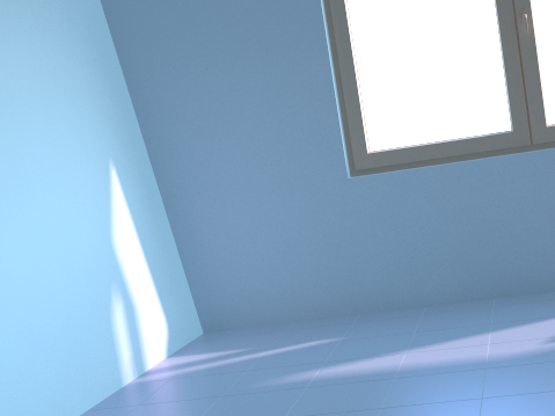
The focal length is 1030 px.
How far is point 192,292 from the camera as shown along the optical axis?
5.53 m

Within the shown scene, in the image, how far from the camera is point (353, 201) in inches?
207

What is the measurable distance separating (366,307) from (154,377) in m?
1.23

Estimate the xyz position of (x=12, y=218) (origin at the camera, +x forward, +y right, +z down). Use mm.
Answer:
(3969, -1005, 41)

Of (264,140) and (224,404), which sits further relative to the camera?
(264,140)

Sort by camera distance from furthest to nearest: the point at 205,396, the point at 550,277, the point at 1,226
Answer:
the point at 550,277, the point at 205,396, the point at 1,226

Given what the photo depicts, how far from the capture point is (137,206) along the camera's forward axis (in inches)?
203

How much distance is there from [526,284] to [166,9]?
232cm

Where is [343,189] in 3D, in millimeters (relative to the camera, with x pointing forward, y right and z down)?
(5277, 341, -95)

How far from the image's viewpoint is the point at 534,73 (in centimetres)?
505

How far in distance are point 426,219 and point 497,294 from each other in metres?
0.52

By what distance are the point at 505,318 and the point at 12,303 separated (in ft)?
7.21

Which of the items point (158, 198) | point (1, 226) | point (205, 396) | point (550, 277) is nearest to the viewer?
point (1, 226)

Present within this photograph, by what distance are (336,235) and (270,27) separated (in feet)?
3.66

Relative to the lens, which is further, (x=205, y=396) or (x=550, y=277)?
(x=550, y=277)

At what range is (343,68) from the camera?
5.26 m

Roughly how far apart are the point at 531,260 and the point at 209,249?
1.68 m

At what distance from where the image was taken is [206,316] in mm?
5526

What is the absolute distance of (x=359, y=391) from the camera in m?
3.84

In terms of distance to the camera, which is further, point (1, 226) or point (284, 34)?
point (284, 34)

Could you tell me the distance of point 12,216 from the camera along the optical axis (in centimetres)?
398

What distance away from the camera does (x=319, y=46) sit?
523 cm

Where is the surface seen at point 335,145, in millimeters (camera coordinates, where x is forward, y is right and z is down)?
(5263, 298, -319)
